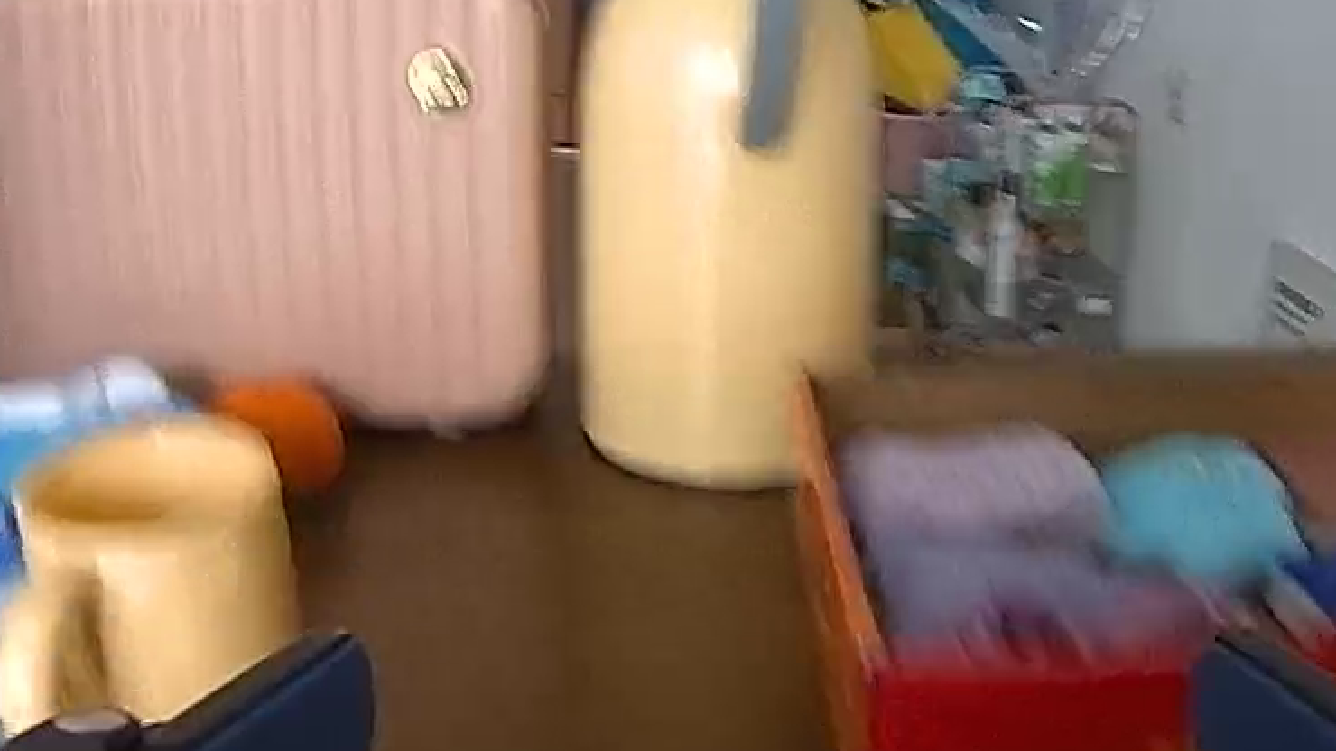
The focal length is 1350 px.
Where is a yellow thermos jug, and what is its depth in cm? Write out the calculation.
Position in the image: (724, 186)
Edge pixels: (576, 132), (881, 135)
Size in the image = √((881 - 576)² + (135 - 132)²) = 305 px
Physical size ≈ 13.8 cm
Distance = focal length × physical size / size in the image = 1350 × 13.8 / 305 = 61.1 cm
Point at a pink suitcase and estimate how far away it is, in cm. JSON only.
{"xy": [246, 168], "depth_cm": 58.5}
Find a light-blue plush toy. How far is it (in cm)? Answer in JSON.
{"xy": [1203, 509], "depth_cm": 52.6}
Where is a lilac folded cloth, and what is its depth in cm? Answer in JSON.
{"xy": [968, 484], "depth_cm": 52.6}
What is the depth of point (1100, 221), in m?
2.302
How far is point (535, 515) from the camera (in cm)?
57.9
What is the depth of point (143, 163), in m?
0.574
